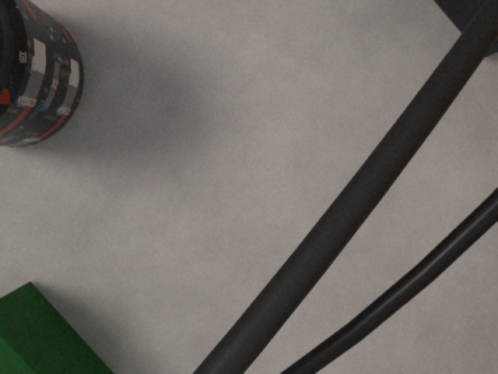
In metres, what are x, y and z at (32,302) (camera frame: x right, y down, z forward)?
(-0.126, 0.067, 0.342)

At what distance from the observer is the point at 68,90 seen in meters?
0.32

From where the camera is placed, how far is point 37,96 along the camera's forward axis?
285 millimetres

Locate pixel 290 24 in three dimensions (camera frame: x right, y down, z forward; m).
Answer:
(0.025, -0.098, 0.354)

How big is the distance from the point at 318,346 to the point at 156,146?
0.711ft

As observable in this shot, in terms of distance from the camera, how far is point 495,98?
1.169 feet

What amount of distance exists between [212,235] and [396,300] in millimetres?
214

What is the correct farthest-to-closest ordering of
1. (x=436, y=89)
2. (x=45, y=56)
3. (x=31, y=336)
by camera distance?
1. (x=31, y=336)
2. (x=45, y=56)
3. (x=436, y=89)

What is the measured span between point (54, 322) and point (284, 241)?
0.475 ft

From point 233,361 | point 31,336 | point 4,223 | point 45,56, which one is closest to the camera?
point 233,361

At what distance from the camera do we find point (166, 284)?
362mm

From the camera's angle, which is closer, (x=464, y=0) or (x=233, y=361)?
(x=233, y=361)

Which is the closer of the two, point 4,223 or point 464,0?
point 464,0

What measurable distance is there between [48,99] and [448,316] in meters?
0.27

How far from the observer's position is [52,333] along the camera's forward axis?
336 millimetres

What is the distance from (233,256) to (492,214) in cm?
22.9

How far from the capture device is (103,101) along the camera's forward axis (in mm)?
357

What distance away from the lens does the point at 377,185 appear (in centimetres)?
16.7

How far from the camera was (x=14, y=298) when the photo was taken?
1.077 feet

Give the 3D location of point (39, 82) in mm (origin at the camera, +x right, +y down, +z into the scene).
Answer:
(-100, -50, 281)

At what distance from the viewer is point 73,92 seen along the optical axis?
0.33m

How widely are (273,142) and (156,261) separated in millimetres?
102
